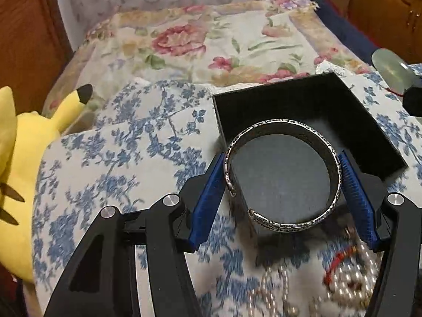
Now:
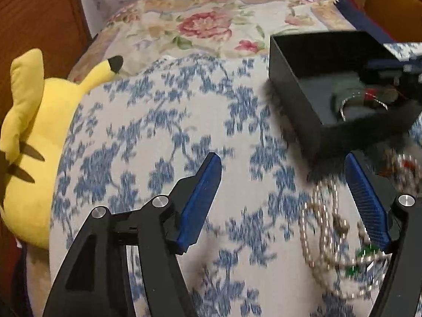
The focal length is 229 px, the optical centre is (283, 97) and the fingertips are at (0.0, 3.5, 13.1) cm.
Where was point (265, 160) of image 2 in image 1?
[212, 241]
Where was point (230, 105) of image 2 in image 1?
[177, 172]
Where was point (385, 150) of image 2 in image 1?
[347, 226]
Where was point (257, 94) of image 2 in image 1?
[206, 158]
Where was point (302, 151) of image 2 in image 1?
[251, 231]
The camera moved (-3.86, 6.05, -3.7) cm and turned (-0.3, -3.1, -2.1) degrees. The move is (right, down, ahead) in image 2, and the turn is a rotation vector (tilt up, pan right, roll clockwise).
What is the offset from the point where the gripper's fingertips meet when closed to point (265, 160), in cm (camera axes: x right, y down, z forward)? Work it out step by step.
Same point in image 1: (212, 241)
Lens distortion: too large to triangulate
Depth ~ 19.5 cm
Right of the camera ~ -1.6 cm
Down from the camera ~ 5.5 cm
Offset = (right, down, depth) - fingertips = (-1.6, 5.5, 19.5) - (0.0, 3.5, 13.1) = (-1.6, 2.0, 6.4) cm
If I closed now, would that point be between the fingertips? no
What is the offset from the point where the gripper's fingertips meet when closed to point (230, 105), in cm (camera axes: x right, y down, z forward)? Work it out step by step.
Same point in image 1: (177, 172)
Lens distortion: too large to triangulate
Depth ~ 24.0 cm
Right of the camera ~ -5.7 cm
Down from the camera ~ 0.8 cm
Offset = (right, down, depth) - fingertips = (-5.7, 0.8, 24.0) - (0.0, 3.5, 13.1) = (-5.7, -2.7, 10.9) cm
If I closed now, would that point be between the fingertips? no
